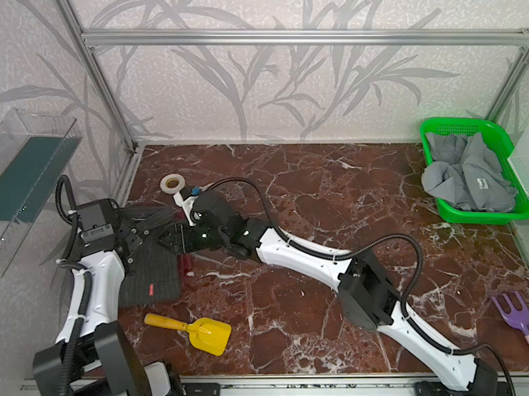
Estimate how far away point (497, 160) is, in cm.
111.4
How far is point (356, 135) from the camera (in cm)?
127.8
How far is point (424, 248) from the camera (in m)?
0.997
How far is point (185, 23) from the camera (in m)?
0.964
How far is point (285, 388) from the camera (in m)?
0.786
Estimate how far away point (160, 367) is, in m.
0.649
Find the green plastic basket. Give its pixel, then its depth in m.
(472, 178), 1.048 m
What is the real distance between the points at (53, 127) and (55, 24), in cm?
25.3
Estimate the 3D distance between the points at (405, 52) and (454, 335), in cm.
75.1
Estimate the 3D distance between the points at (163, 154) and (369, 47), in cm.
74.0
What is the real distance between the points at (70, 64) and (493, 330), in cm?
125.1
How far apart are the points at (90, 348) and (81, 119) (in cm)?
76.6
